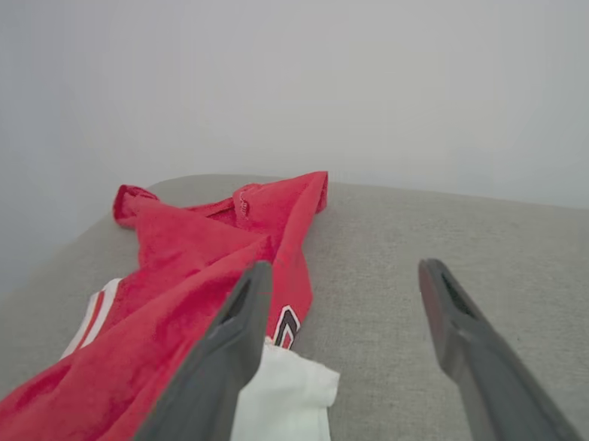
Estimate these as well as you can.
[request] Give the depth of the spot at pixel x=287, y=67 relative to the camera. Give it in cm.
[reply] 54.4 cm.
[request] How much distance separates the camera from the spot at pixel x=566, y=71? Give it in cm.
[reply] 45.6 cm.
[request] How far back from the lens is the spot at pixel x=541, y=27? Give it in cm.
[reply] 43.8 cm.
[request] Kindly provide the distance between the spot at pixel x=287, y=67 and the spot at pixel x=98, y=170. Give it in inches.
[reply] 16.0 in.
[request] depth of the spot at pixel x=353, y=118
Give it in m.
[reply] 0.559 m.
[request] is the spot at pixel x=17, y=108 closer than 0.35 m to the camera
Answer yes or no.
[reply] No.
